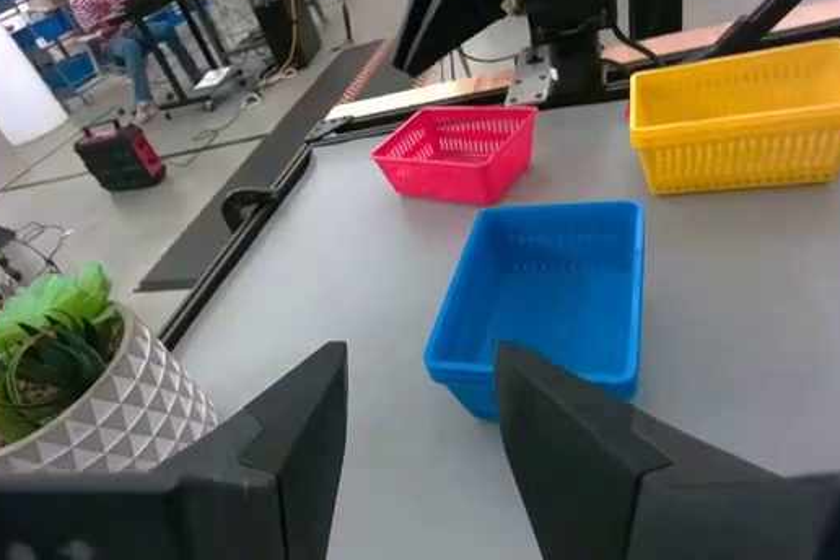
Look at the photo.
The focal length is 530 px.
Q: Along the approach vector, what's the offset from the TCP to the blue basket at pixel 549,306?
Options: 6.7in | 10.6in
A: 10.6in
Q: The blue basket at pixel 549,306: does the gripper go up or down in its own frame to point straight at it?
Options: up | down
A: down
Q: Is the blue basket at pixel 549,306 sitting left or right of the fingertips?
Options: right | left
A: right
